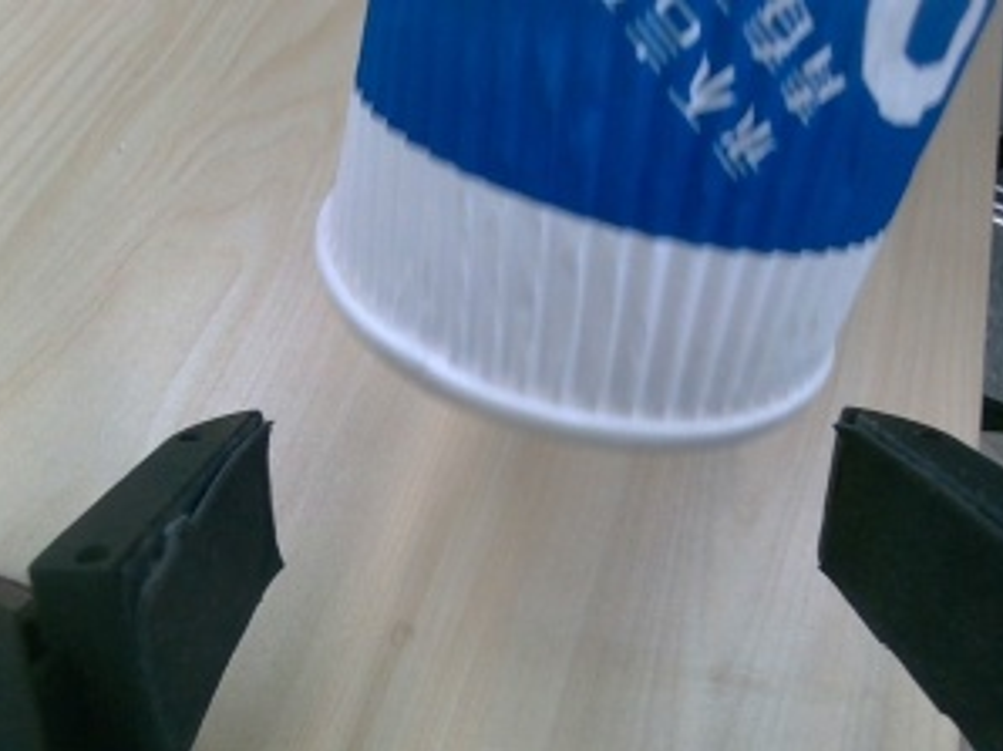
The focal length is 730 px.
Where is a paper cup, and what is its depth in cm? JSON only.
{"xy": [627, 159], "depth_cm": 6.7}
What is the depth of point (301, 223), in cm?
21.6
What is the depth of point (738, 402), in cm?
8.3
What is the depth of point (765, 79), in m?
0.06
